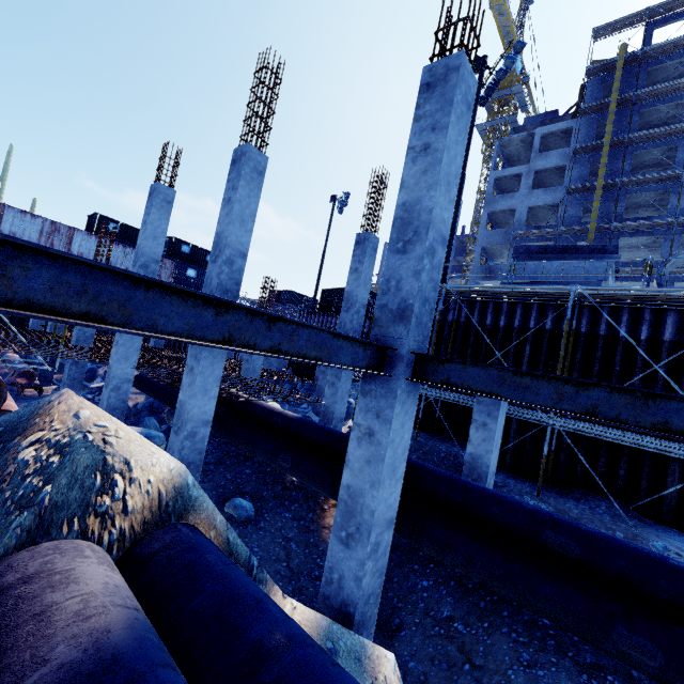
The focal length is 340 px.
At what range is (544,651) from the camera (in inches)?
189

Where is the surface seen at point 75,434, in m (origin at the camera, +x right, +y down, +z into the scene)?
(-2.59, 0.90, 3.32)

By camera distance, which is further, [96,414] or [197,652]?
[96,414]

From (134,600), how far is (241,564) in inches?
74.6

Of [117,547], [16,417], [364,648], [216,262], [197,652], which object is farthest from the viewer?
[216,262]

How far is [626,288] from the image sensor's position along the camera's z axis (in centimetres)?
932

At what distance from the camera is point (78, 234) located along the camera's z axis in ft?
89.2

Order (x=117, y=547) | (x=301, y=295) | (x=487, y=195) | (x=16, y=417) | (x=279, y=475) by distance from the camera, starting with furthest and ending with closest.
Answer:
(x=301, y=295)
(x=487, y=195)
(x=279, y=475)
(x=16, y=417)
(x=117, y=547)

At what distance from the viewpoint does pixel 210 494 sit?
9.12 metres

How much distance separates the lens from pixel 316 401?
37.5 ft

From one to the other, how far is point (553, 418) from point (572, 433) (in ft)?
6.07

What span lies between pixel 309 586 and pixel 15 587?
613cm

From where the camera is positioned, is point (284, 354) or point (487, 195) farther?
point (487, 195)

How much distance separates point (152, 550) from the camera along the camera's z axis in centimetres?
299

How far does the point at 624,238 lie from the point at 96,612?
40.4 m

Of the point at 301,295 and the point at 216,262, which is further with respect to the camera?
the point at 301,295

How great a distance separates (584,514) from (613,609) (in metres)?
5.66

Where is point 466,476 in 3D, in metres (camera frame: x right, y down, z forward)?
(3.08, 3.32, 8.46)

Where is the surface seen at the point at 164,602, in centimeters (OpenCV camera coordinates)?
(-134, 195, 257)

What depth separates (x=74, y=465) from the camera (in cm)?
311

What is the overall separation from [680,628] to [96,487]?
678cm

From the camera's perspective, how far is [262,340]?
303 centimetres

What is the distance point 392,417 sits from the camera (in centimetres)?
440
